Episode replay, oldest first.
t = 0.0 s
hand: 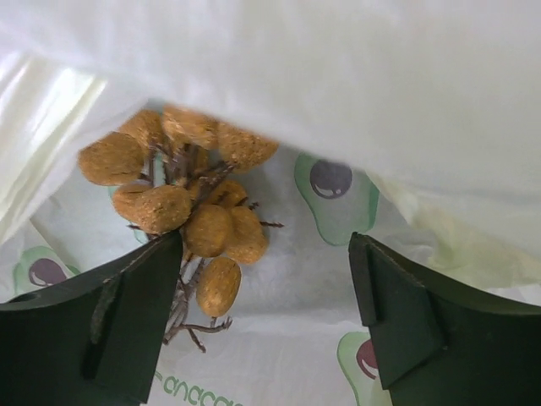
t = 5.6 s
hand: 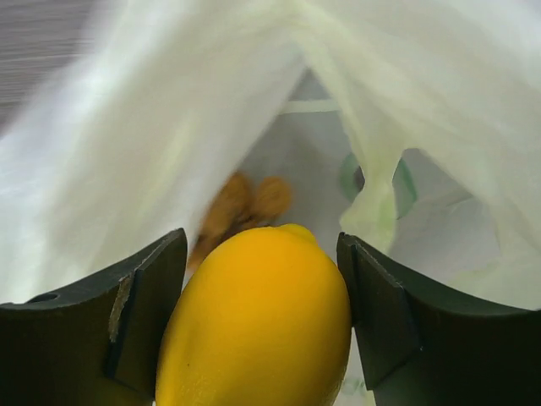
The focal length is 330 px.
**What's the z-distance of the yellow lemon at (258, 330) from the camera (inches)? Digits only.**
3.6

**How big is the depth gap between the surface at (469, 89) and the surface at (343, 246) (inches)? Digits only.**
3.2

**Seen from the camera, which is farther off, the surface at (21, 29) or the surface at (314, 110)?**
surface at (21, 29)

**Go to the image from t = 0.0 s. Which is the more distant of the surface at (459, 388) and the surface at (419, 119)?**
surface at (419, 119)

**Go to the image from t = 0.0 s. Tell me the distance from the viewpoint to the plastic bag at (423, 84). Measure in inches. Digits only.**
6.5

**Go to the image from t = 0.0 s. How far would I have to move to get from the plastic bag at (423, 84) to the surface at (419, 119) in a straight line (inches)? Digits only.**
0.7

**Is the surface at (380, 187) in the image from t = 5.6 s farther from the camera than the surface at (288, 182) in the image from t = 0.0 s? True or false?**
True

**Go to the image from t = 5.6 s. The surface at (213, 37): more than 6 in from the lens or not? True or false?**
True

